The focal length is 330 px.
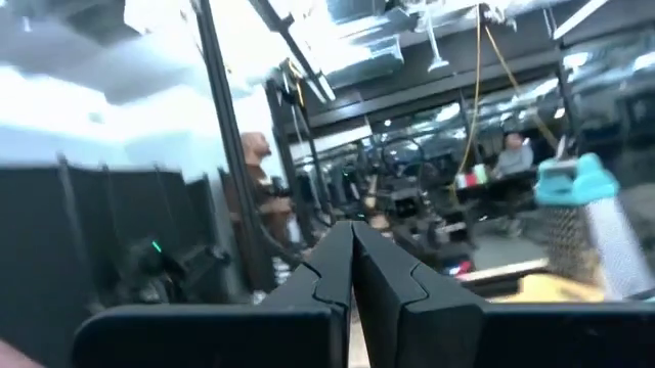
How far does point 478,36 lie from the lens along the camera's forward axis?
3.621 metres

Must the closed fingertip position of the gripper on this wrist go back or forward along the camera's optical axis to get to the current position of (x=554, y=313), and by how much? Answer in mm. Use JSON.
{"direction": "back", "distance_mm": 74}

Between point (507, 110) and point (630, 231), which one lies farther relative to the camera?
point (507, 110)

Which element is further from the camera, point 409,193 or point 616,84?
point 616,84

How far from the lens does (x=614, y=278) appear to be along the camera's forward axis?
508 mm

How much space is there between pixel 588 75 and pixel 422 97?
5.561 ft

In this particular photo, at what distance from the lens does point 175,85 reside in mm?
2738

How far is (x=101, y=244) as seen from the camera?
3.312 feet

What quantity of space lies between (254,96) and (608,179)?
296.5cm

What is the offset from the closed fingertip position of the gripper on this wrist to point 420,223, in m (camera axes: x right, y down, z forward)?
(0.144, 0.047, 0.443)

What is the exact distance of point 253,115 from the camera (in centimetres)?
309.3

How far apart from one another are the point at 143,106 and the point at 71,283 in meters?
2.079

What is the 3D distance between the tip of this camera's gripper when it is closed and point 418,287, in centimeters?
4.5

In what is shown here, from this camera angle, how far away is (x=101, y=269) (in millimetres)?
978

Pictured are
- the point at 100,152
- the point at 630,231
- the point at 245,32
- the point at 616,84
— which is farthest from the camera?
the point at 616,84

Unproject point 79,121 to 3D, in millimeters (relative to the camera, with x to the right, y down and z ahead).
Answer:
(-1702, -430, 2269)

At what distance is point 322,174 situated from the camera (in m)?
3.523

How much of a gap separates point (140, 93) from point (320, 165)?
181.7 centimetres

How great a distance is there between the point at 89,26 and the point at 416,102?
10.047 feet

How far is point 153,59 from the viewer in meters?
2.601

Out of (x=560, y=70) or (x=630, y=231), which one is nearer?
(x=630, y=231)

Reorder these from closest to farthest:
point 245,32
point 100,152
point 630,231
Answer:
1. point 630,231
2. point 100,152
3. point 245,32

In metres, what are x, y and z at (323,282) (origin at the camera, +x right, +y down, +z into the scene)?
(-0.001, 0.020, 0.066)

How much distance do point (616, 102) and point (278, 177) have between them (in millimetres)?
3511

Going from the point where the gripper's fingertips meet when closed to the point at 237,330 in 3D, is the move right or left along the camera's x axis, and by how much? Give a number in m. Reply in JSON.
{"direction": "left", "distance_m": 0.020}

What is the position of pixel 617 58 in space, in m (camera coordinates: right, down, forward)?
(2.982, -1.282, 3.385)

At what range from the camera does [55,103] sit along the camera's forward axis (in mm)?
2154
